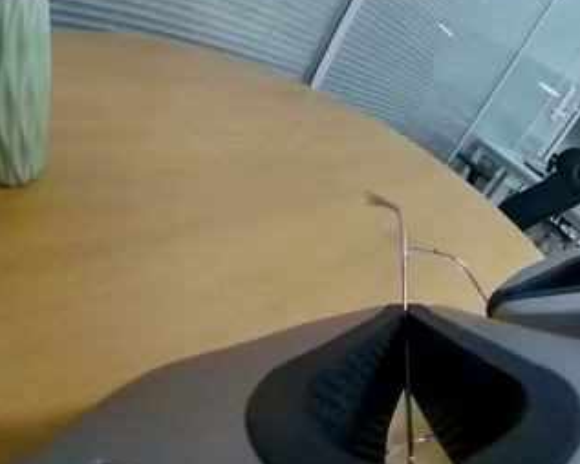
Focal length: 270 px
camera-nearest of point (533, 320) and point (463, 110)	Point (533, 320)
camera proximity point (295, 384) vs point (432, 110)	Point (295, 384)
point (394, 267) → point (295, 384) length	22 cm
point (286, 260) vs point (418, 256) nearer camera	Point (286, 260)
